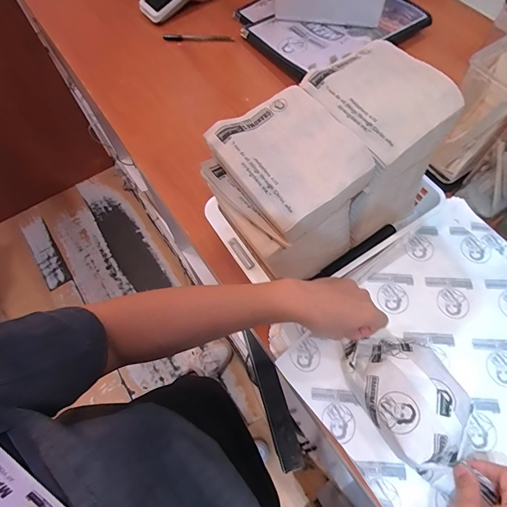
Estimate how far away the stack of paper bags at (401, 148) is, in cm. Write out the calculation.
Endpoints: (355, 51), (407, 213)
Real size ≈ 22.6 cm
Apparent size = √((407 − 355)² + (213 − 51)²) = 170 px
Focal length ≈ 340 px
Depth = focal length × real size / apparent size = 340 × 22.6 / 170 = 45.2 cm
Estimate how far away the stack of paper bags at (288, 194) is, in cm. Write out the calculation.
Endpoints: (219, 120), (330, 263)
Real size ≈ 22.8 cm
Apparent size = √((330 − 219)² + (263 − 120)²) = 181 px
Depth = focal length × real size / apparent size = 340 × 22.8 / 181 = 42.8 cm
